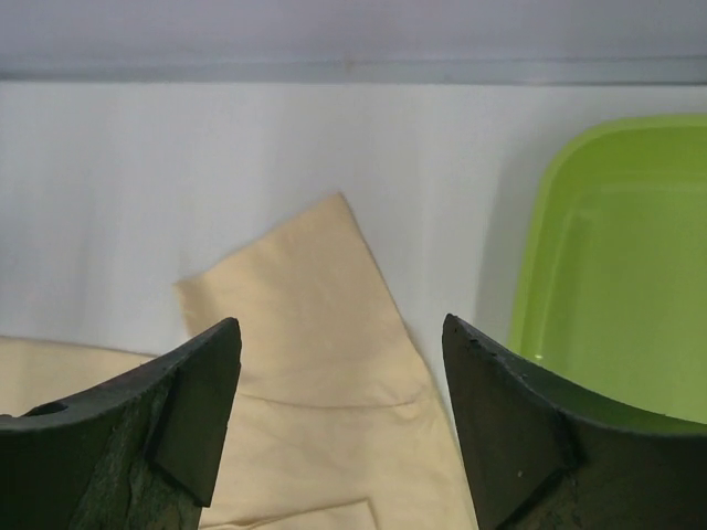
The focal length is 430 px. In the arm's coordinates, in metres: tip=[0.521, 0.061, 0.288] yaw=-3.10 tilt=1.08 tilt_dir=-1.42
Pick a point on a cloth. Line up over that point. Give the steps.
Cloth: at (339, 422)
Spot straight below the gripper: (398, 343)
Offset right in the image ≈ -0.055 m
Offset up in the image ≈ -0.071 m
Image right, in the arm's axes = (cos(yaw), sin(yaw)) = (cos(-3.10), sin(-3.10)) = (-0.999, -0.042)
Image up, in the arm's axes = (-sin(yaw), cos(yaw)) = (0.042, -0.999)
Move = offset right · image right + offset up · image up = -0.055 · (-0.999, -0.042) + (-0.071) · (0.042, -0.999) = (0.052, 0.073) m
Target = tip + move = (0.521, 0.061) + (0.052, 0.073) = (0.573, 0.134) m
Distance to move = √(0.052² + 0.073²) = 0.090 m
Lined up already (within 0.02 m)? 0.090 ≥ 0.02, so no
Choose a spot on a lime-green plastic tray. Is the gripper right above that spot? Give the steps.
Lime-green plastic tray: at (610, 311)
Spot straight below the gripper: (398, 343)
Offset right in the image ≈ 0.176 m
Offset up in the image ≈ 0.027 m
Image right, in the arm's axes = (cos(yaw), sin(yaw)) = (cos(-3.10), sin(-3.10)) = (-0.999, -0.042)
Image up, in the arm's axes = (-sin(yaw), cos(yaw)) = (0.042, -0.999)
Move = offset right · image right + offset up · image up = 0.176 · (-0.999, -0.042) + 0.027 · (0.042, -0.999) = (-0.175, -0.034) m
Target = tip + move = (0.521, 0.061) + (-0.175, -0.034) = (0.346, 0.027) m
Distance to move = √((-0.175)² + (-0.034)²) = 0.178 m
Lined up (within 0.02 m)? 0.178 ≥ 0.02, so no
